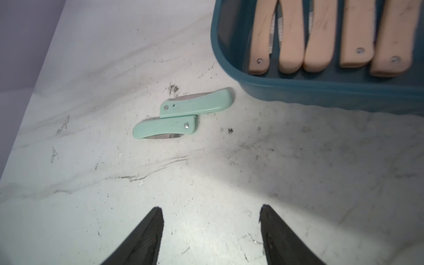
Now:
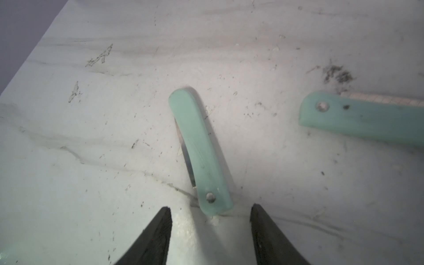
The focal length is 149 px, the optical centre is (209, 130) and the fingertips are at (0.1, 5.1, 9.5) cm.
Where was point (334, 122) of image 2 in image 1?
[170, 113]
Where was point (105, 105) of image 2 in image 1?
[74, 153]
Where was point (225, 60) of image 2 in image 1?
[129, 100]
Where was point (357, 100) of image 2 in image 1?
[177, 99]
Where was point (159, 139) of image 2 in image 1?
[108, 156]
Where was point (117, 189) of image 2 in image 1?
[93, 195]
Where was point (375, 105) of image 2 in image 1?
[182, 101]
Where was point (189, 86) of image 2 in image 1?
[116, 121]
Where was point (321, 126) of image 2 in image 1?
[167, 117]
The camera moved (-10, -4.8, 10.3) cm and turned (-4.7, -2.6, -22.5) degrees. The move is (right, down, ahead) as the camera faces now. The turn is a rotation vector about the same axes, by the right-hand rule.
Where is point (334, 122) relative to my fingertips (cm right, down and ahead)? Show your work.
Match in image 1: (170, 113)
Lens distortion: small
With the camera's turn undone = (170, 113) rotated by (4.7, 2.6, 22.5) degrees = (188, 88)
Parallax in x = 188 − 334 = -146 px
Pixels from centre = 188 − 209 = -21 px
Depth = (focal length × move right − pixels from centre × move ahead) ÷ parallax = (149 × (-10) − (-21) × 10.3) ÷ (-146) = (-1490 − (-216.3)) ÷ (-146) = -1273.7 ÷ (-146) = 8.7 cm
Right of the camera = (x − centre x) × depth ÷ focal length = (334 − 209) × 8.7 ÷ 149 = 7.3 cm
Down from the camera = (y − centre y) × depth ÷ focal length = (122 − 130) × 8.7 ÷ 149 = -0.5 cm
Offset = (right, down, depth) − fingertips = (7.3, -0.5, 8.7) − (0.1, 5.1, 9.5) = (7.2, -5.6, -0.8) cm
Between the fingers? no
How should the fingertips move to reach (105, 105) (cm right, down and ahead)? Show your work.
Match in image 1: (74, 153)
Lens distortion: small
With the camera's turn undone = (74, 153) rotated by (4.7, 2.6, 22.5) degrees = (89, 90)
Parallax in x = 89 − 105 = -16 px
Pixels from centre = 89 − 209 = -120 px
Depth = (focal length × move right − pixels from centre × move ahead) ÷ parallax = (149 × (-10) − (-120) × 10.3) ÷ (-16) = (-1490 − (-1236)) ÷ (-16) = -254 ÷ (-16) = 15.9 cm
Right of the camera ≈ -11.1 cm
Down from the camera ≈ -2.4 cm
Offset = (right, down, depth) − fingertips = (-11.1, -2.4, 15.9) − (0.1, 5.1, 9.5) = (-11.2, -7.5, 6.4) cm
Between the fingers? no
